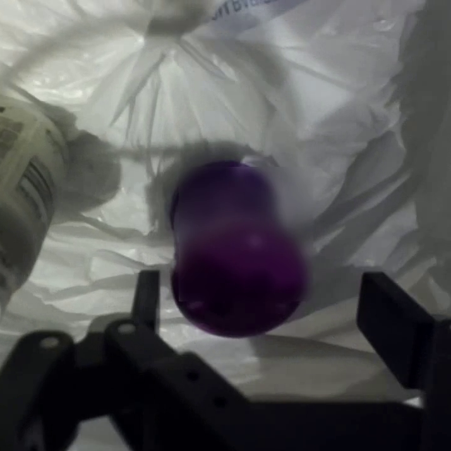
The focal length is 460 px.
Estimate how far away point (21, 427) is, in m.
0.09
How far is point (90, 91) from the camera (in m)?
0.17
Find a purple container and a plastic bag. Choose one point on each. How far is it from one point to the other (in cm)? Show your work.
Purple container: at (240, 276), depth ≈ 14.8 cm
Plastic bag: at (175, 83), depth ≈ 15.9 cm
Offset across the image ≈ 6.9 cm
Depth offset = 15.9 − 14.8 = 1.1 cm
Total distance = √(offset across the image² + depth offset²) = √(6.9² + 1.1²) = 7.0 cm
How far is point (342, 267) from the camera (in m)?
0.20
